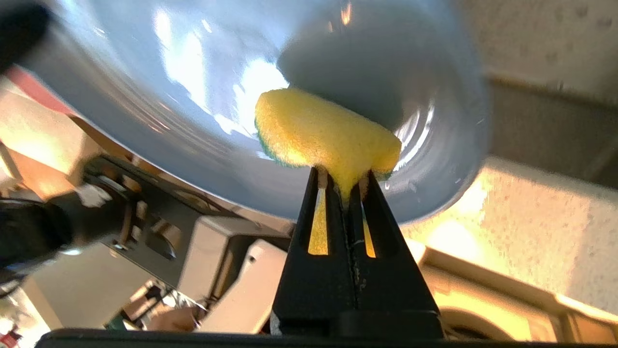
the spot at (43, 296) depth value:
1.131 m
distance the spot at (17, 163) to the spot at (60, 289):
1.801 m
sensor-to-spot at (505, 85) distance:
0.372 m
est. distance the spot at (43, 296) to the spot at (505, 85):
1.527 m
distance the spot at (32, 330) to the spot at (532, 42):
1.723 m
